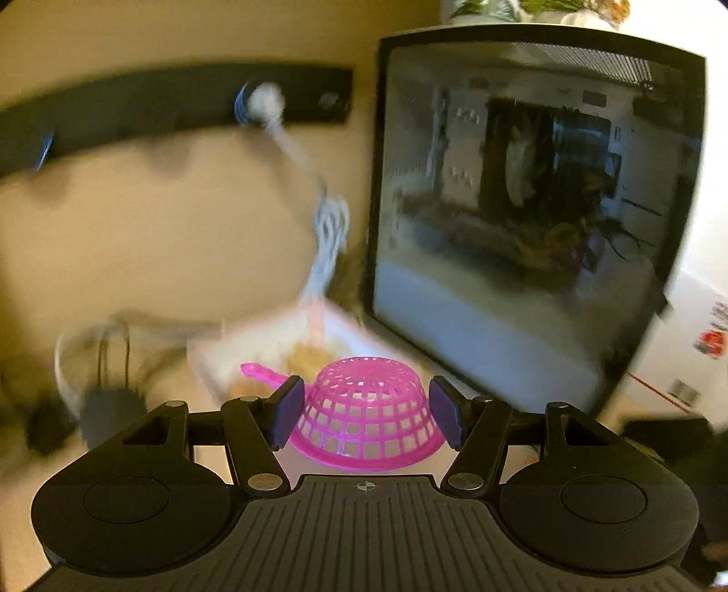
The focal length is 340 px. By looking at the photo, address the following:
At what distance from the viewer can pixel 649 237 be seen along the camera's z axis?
8.59 inches

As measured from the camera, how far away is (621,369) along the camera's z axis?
0.861 feet

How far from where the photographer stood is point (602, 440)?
6.8 cm

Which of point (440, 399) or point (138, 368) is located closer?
point (440, 399)

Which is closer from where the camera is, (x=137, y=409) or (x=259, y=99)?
(x=137, y=409)

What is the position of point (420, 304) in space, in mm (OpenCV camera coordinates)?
(68, 2, 455)

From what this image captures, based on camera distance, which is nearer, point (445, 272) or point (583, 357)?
point (583, 357)

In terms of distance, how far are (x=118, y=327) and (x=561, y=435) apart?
1.441 ft

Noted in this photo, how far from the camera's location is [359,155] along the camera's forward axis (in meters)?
0.48

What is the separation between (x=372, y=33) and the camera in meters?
0.39

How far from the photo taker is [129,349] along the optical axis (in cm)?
35.5

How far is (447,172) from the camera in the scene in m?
0.36

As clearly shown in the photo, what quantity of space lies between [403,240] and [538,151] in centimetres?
21.3

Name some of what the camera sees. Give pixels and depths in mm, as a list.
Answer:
- upturned pink strainer (369, 410): 122 mm

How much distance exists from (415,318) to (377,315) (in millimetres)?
81

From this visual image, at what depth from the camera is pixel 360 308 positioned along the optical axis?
574 mm

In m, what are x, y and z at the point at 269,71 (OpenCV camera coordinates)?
(-0.116, -0.271, 0.324)

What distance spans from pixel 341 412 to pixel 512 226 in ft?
0.93
